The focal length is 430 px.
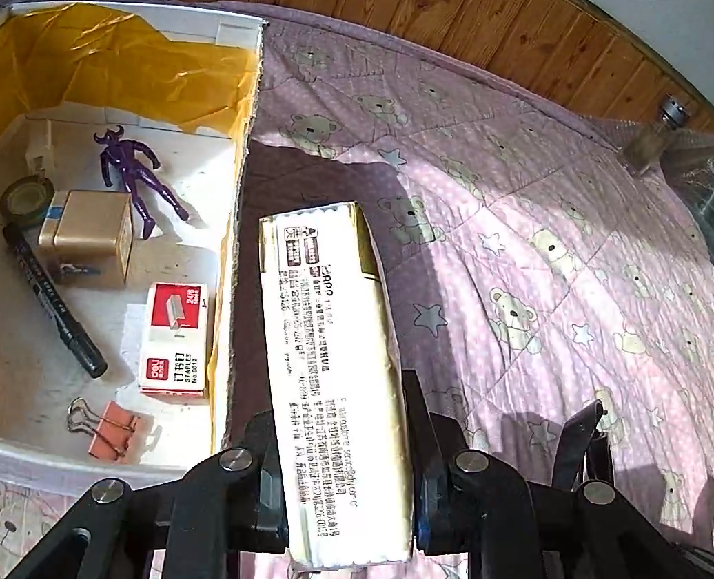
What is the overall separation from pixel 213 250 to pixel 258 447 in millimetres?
228

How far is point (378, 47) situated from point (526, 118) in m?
0.273

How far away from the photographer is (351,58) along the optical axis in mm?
533

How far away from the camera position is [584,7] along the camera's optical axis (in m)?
0.521

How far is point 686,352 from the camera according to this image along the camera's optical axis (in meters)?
0.437

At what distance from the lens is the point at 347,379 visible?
80 mm

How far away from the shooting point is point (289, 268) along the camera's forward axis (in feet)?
0.284

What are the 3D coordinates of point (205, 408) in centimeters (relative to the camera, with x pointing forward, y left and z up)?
(22.8, 8.8, -7.0)

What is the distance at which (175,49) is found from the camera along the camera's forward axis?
0.889 feet

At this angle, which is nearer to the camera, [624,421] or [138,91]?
[138,91]

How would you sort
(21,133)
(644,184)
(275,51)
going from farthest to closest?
(644,184), (275,51), (21,133)

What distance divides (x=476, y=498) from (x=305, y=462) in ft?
0.108

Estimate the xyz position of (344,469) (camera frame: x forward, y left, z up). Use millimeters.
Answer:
(74, 2, -34)

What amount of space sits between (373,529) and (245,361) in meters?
0.196

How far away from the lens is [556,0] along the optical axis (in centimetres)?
51.7

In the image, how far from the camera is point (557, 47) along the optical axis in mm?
593

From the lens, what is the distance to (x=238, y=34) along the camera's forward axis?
27.2 cm

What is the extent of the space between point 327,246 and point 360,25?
2.092 ft

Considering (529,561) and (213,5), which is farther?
(213,5)

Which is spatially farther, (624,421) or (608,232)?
(608,232)

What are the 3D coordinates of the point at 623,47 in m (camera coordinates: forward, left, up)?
(0.571, -0.494, 0.438)

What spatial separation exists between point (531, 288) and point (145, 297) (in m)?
0.333

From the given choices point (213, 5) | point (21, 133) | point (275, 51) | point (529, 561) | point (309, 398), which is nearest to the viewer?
point (529, 561)
